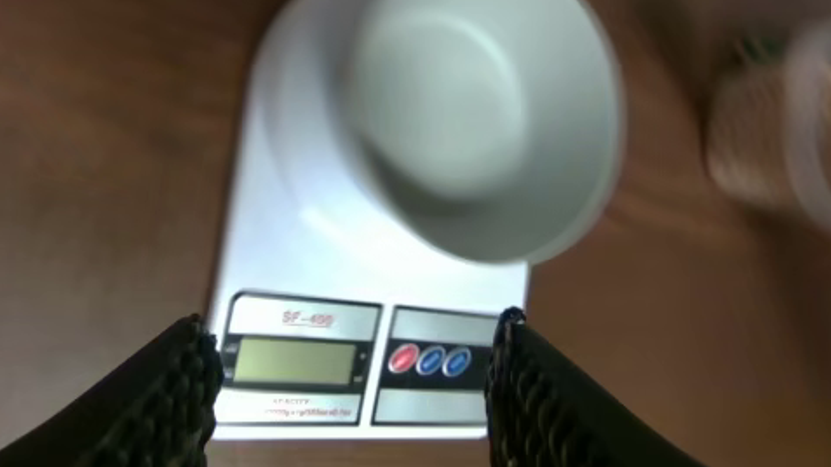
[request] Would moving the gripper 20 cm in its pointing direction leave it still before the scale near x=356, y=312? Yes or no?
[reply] no
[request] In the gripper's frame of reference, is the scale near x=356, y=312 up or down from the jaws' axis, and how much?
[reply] 9.8 cm down
